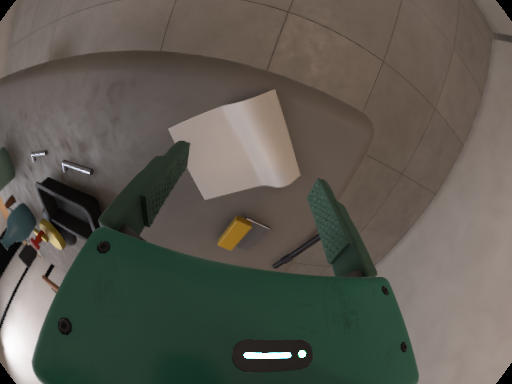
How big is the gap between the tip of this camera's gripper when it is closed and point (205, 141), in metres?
0.076

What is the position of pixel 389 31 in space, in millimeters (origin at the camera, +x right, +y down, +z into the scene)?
(715, -860, 532)

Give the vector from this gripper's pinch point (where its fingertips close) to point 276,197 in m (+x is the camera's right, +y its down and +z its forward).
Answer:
(0.028, 0.023, 0.083)

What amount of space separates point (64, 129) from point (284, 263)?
16.70 inches

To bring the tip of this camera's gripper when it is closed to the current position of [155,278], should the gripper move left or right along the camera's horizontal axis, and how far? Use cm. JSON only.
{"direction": "left", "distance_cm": 2.2}

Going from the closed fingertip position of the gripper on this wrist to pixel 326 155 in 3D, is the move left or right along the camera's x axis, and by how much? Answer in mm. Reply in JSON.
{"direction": "right", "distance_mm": 81}

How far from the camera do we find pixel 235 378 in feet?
0.077

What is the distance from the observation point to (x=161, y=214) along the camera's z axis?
0.811 feet

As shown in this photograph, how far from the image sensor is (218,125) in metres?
0.177

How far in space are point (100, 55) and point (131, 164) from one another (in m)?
0.155

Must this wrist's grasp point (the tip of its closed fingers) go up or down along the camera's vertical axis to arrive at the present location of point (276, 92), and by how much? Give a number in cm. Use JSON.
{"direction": "up", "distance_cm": 8.0}

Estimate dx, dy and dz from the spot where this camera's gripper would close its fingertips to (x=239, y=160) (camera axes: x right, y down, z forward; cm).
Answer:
(-1.6, -1.8, 5.4)

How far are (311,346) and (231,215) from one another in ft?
0.715

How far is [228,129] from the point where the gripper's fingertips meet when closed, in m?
0.064

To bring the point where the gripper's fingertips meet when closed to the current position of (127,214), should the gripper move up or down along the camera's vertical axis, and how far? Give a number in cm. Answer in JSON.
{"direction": "down", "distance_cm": 2.5}

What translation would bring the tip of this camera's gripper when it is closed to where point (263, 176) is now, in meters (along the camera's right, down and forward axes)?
(0.011, -0.001, 0.061)

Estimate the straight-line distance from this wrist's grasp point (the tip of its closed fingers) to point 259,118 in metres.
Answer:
0.052

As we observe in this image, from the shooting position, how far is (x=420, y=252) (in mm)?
1169

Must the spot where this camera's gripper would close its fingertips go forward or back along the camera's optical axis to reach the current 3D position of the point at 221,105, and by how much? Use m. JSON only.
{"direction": "forward", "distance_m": 0.020}

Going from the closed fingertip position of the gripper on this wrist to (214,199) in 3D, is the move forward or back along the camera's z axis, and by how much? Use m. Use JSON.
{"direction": "forward", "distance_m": 0.085}
